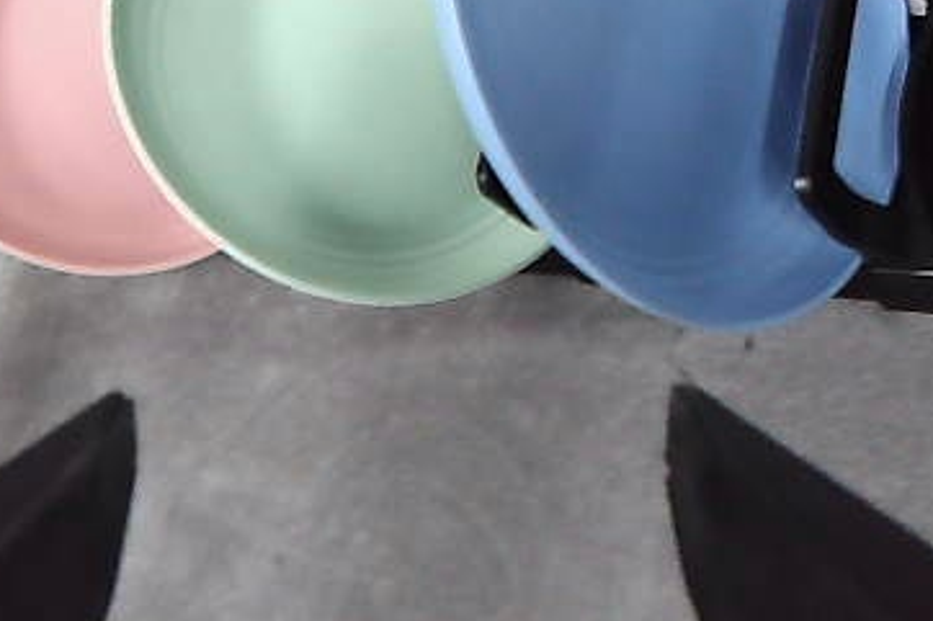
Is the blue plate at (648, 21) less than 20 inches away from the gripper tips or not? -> Yes.
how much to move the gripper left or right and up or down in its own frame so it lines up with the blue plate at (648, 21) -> Right by 3.1 inches and down by 0.9 inches.
